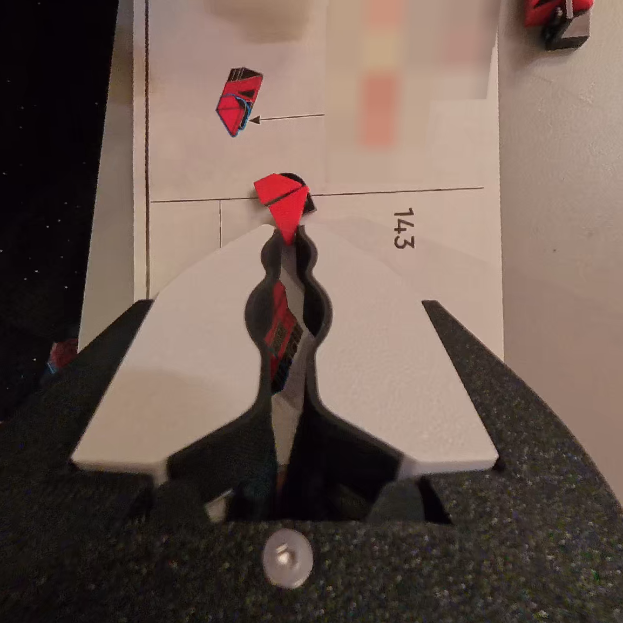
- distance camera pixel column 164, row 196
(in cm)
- The camera is 15cm from pixel column 164, row 196.
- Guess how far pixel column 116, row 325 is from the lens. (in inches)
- 3in.
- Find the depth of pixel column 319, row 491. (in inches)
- Pixel column 319, row 491 sits about 6in away.
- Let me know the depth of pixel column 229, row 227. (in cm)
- 15cm from the camera.
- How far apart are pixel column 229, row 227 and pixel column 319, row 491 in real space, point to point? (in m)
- Around 0.09m, point to point.
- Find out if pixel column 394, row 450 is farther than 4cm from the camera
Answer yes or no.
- Yes.
